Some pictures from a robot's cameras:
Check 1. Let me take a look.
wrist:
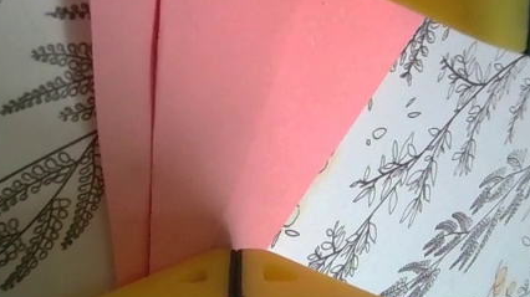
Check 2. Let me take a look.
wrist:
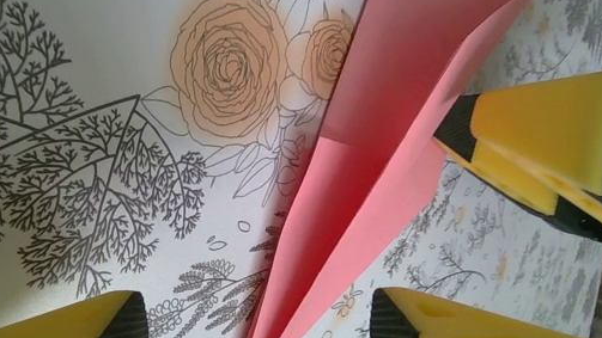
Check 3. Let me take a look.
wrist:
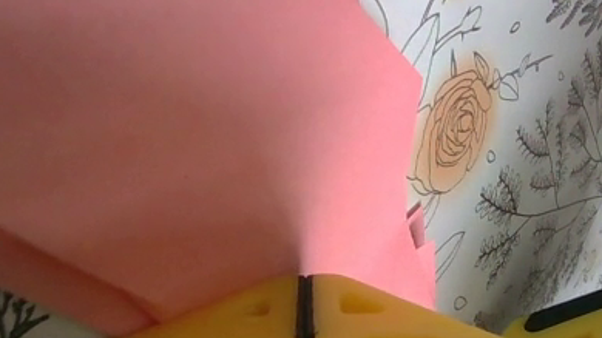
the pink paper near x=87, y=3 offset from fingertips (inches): left by 0.8 / up by 2.1 / back by 0.6
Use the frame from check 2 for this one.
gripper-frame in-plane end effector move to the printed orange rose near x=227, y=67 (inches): left by 0.3 / up by 1.4
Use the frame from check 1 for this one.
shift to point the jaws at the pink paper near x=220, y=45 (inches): left by 0.1 / up by 1.8
